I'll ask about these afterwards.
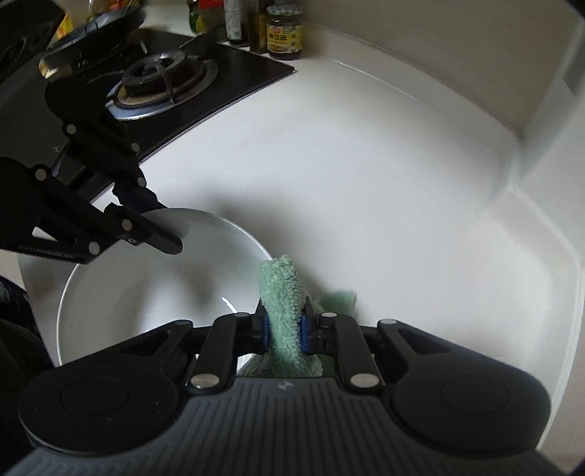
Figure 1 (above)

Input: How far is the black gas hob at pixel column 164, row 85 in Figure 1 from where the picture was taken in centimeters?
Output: The camera sees the black gas hob at pixel column 164, row 85 in Figure 1 at a depth of 33.5 centimetres.
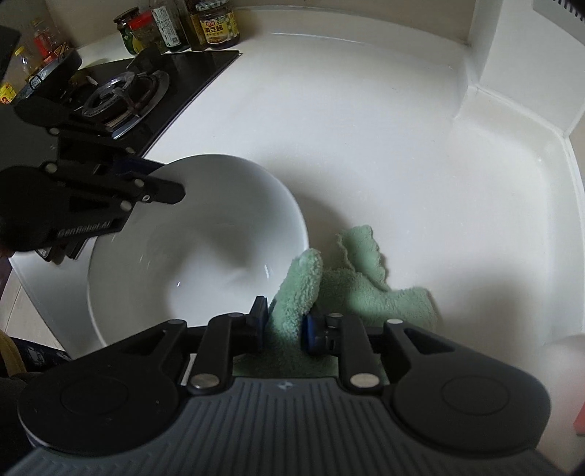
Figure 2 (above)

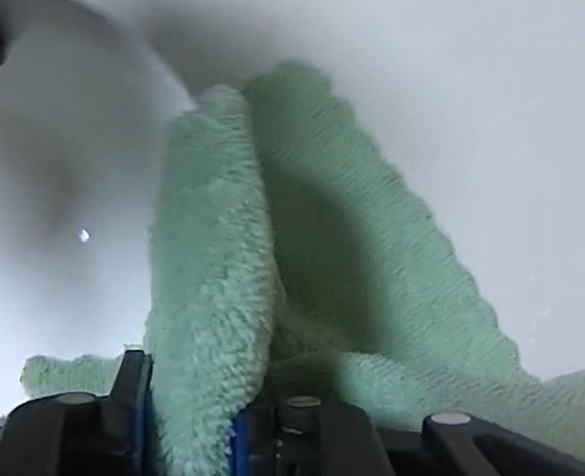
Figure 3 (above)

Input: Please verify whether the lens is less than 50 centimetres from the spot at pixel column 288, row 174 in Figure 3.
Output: yes
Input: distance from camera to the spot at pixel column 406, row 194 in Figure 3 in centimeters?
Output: The camera's distance to the spot at pixel column 406, row 194 in Figure 3 comes out to 22.2 centimetres.
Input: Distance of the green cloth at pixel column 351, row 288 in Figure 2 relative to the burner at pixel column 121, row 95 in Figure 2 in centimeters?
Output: The straight-line distance between the burner at pixel column 121, row 95 in Figure 2 and the green cloth at pixel column 351, row 288 in Figure 2 is 42.2 centimetres.
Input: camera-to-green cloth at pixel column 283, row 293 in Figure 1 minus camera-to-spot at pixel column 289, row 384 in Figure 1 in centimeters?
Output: The depth gap between the spot at pixel column 289, row 384 in Figure 1 and the farther green cloth at pixel column 283, row 293 in Figure 1 is 6.4 centimetres.
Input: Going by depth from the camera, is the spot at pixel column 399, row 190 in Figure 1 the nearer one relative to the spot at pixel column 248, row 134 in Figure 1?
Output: yes
